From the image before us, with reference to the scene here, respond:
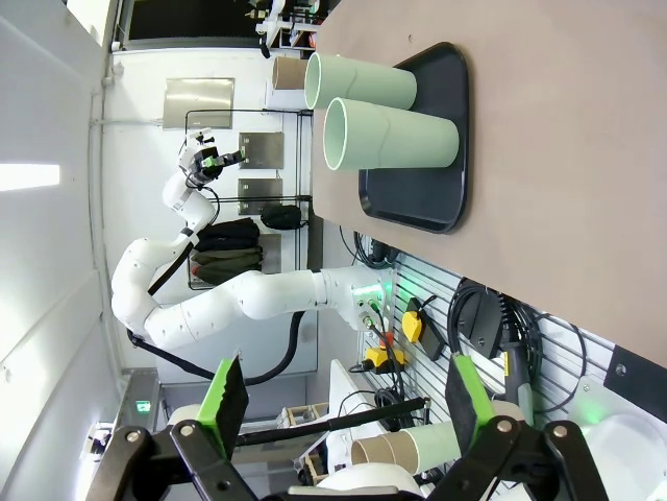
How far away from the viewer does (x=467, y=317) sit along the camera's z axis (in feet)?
2.178

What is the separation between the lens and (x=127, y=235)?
3940 millimetres

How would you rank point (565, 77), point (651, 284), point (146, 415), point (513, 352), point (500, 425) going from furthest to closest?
1. point (146, 415)
2. point (513, 352)
3. point (565, 77)
4. point (651, 284)
5. point (500, 425)

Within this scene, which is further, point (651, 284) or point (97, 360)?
point (97, 360)

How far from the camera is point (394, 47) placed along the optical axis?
1.946 ft

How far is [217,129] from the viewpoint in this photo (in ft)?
13.169

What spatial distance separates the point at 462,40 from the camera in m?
0.419

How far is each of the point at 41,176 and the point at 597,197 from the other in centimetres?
332.7

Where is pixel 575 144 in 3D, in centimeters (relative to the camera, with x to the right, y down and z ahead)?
(22.0, -10.5, 28.5)

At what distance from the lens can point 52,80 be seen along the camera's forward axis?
2.268 meters

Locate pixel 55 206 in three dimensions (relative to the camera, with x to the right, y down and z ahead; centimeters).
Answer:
(-241.5, -46.7, 263.0)

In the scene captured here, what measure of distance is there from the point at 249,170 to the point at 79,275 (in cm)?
220.9

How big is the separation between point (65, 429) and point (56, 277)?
1.293 meters

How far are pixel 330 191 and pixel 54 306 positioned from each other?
282.9cm

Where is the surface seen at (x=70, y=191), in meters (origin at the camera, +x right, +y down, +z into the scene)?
(-2.514, -0.651, 2.946)

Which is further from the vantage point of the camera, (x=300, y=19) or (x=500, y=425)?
(x=300, y=19)

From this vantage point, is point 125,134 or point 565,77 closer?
point 565,77

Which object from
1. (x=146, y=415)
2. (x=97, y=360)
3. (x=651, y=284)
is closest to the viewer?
(x=651, y=284)

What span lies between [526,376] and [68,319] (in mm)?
3440

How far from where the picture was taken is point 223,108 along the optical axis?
3971 mm

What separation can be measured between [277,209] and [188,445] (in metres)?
4.200

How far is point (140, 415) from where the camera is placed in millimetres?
3838

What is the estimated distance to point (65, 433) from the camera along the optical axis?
229.5cm
